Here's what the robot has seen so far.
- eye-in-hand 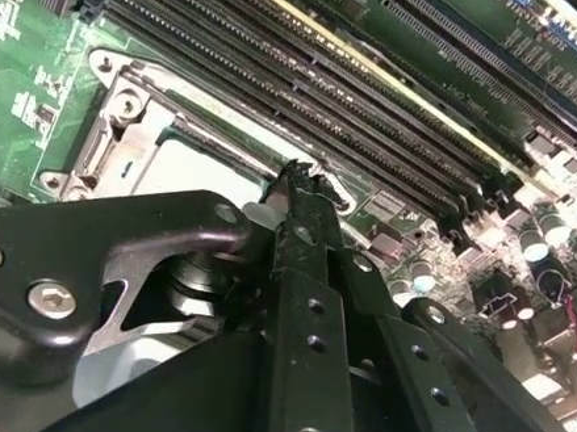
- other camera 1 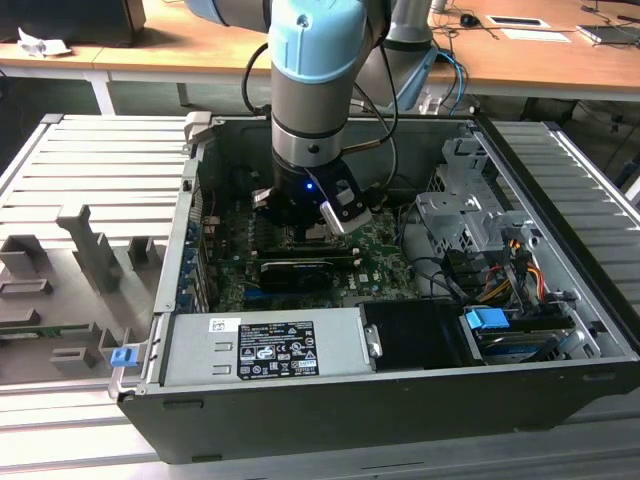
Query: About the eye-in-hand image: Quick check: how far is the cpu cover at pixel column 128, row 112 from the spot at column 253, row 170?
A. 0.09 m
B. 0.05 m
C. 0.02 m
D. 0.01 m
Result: B.
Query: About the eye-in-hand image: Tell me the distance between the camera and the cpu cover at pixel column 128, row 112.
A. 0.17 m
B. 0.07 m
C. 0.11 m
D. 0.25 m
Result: A.
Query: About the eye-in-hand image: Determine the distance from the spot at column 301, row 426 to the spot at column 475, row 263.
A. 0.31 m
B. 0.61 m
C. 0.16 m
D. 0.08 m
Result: C.
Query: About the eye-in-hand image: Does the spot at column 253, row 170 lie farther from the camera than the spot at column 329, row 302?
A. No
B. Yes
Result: B.
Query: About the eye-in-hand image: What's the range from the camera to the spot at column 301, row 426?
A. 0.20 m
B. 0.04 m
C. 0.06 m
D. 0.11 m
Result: C.
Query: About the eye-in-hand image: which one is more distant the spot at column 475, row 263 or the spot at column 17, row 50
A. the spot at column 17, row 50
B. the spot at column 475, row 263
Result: B.
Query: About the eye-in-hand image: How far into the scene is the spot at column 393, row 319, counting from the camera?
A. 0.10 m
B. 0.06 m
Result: A.
